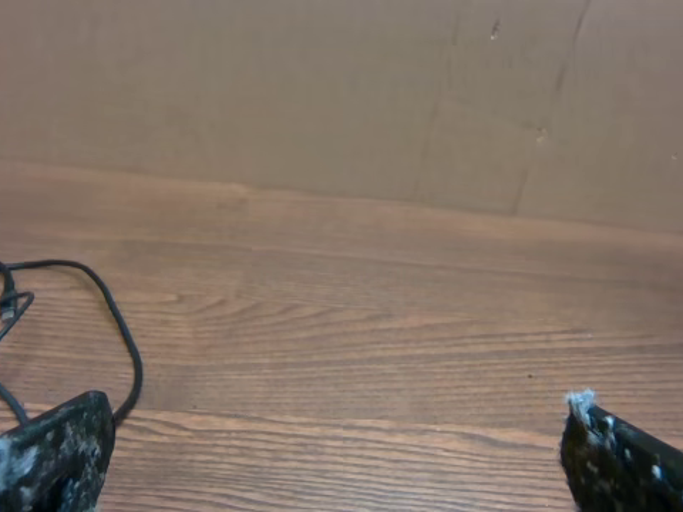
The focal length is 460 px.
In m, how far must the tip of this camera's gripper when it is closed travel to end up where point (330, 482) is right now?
0.193

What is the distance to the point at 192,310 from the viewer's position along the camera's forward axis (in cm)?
37.7

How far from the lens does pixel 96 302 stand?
1.211 ft

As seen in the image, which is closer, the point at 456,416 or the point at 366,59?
the point at 456,416

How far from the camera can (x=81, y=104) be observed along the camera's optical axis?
54.4cm

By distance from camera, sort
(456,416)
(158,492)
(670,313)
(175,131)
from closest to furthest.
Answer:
1. (158,492)
2. (456,416)
3. (670,313)
4. (175,131)

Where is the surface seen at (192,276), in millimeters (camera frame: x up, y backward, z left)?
(-19, -419, 135)

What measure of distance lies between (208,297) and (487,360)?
9.37 inches

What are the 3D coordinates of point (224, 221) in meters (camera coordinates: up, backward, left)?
(0.039, -0.516, 0.131)

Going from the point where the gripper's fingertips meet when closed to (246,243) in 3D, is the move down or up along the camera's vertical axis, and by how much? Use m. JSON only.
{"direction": "up", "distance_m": 0.046}

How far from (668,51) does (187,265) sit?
609mm

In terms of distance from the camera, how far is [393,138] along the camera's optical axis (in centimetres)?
58.5

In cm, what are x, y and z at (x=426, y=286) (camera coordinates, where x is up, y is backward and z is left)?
(-3.0, -45.8, -8.4)

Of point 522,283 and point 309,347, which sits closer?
point 309,347

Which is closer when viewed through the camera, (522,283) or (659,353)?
(659,353)

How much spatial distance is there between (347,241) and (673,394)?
0.327m

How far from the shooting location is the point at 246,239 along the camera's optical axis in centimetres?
48.8

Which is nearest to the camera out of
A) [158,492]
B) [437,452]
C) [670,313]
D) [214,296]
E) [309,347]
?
[158,492]

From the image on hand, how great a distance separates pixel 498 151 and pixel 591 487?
568 millimetres

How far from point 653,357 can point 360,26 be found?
0.450 m

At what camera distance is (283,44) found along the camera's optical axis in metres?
0.525

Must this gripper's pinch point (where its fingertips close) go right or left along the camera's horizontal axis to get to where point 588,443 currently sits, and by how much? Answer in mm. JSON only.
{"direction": "right", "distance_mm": 47}

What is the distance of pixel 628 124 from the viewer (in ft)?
1.942

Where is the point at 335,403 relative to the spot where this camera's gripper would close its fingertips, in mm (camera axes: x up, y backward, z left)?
(-66, -219, 4)

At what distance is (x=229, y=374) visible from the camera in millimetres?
323

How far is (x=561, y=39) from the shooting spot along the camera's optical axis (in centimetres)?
53.9

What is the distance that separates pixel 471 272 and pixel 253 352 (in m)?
0.258
